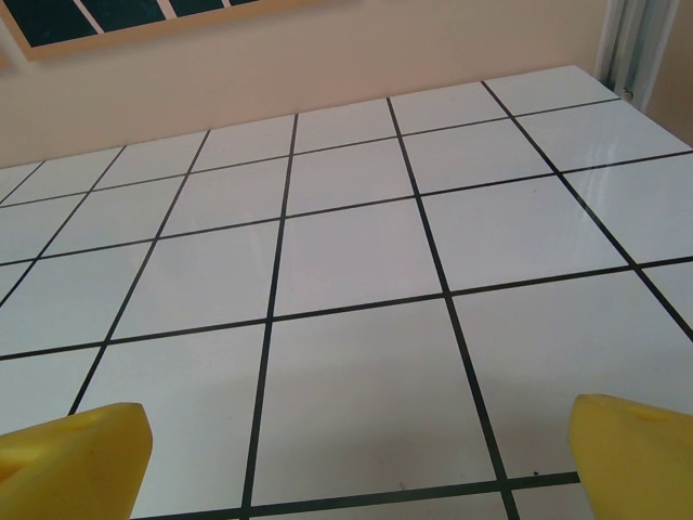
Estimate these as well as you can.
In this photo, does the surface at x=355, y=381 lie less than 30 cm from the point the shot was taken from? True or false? True.
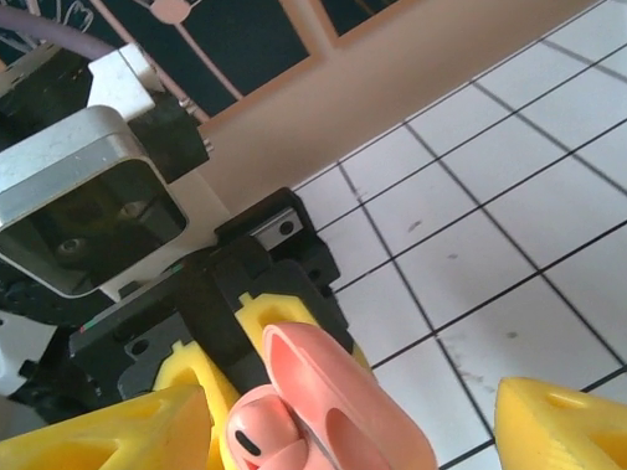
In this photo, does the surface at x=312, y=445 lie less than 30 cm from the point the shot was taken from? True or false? True.
